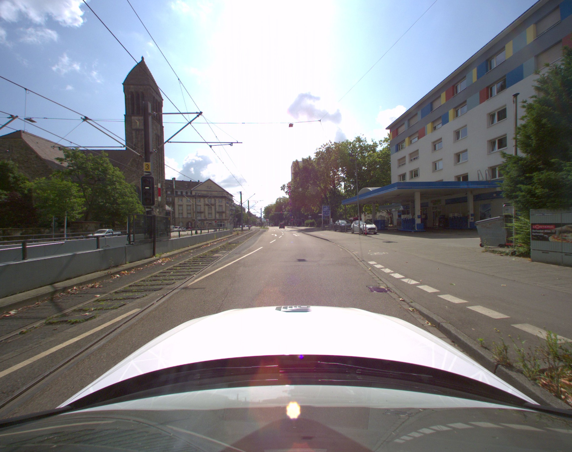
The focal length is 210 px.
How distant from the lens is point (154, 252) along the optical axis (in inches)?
377

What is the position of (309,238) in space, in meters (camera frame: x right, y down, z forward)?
(1.95, 1.38, 21.26)

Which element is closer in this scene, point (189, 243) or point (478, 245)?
point (478, 245)

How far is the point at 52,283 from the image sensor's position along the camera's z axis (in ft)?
17.2

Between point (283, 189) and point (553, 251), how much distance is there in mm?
49863

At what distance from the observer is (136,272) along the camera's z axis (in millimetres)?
7247

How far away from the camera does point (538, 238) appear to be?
249 inches

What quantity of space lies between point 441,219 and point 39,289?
34974 millimetres

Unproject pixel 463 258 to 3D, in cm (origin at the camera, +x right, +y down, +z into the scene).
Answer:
(625, 120, 770)

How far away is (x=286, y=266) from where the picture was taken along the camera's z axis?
7779mm

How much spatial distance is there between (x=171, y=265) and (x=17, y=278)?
403 centimetres

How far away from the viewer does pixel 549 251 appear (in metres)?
6.10

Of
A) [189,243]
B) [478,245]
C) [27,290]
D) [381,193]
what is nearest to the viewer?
[27,290]

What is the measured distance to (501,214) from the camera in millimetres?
8878

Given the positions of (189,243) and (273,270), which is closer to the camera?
(273,270)

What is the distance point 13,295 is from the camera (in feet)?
14.5

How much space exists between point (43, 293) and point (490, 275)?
33.9 feet

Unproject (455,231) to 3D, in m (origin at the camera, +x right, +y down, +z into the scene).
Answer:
(16.61, 0.68, 21.51)

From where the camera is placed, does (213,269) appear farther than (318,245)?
No

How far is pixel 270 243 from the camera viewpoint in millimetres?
16017

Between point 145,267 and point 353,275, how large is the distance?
7441mm

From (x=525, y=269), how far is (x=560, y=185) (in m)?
2.46

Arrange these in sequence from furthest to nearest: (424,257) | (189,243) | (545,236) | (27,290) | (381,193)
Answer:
(381,193) → (189,243) → (424,257) → (545,236) → (27,290)
